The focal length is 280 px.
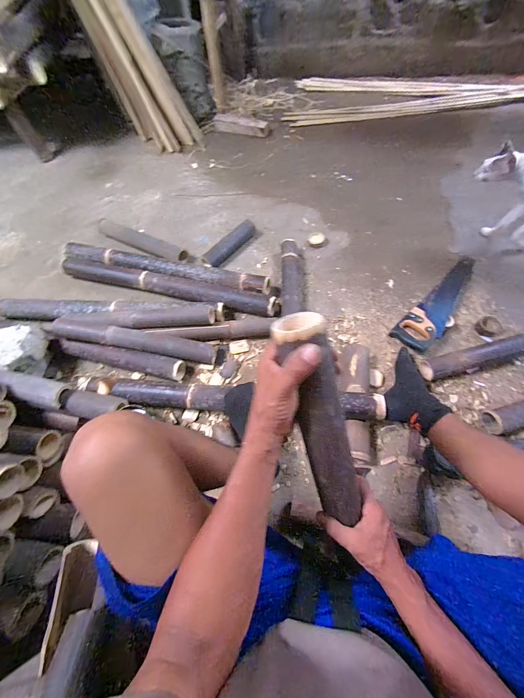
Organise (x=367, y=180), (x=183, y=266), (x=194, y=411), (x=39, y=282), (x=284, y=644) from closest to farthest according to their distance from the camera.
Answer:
1. (x=284, y=644)
2. (x=194, y=411)
3. (x=183, y=266)
4. (x=39, y=282)
5. (x=367, y=180)

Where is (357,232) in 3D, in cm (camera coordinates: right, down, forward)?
(35.4, -43.2, 104.5)

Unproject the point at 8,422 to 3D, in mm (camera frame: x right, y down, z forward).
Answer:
(-532, 154, 589)

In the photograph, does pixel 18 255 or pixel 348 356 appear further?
pixel 18 255

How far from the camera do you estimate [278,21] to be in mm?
1379

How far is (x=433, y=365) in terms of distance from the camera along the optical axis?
0.755 m

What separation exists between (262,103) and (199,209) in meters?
0.827

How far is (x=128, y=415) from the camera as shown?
33.8cm

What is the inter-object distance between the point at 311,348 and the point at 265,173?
1.268m

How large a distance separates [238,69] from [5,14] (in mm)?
951

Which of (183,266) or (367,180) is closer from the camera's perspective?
(183,266)

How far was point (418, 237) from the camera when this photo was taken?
1037 mm

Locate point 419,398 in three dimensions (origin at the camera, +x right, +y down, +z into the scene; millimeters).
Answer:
(354, 110, 630)

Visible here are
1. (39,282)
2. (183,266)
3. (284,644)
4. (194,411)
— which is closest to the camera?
(284,644)

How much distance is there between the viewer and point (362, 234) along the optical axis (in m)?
1.041

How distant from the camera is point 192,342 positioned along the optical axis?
82.6 cm

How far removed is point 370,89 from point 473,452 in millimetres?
1928

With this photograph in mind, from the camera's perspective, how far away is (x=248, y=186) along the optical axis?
123.0 cm

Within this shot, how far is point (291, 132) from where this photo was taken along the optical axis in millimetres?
1402

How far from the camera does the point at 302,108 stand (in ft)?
4.880

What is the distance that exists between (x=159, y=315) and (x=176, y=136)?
1.057 meters

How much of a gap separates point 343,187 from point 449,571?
128.8cm

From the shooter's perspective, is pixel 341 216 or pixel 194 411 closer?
pixel 194 411
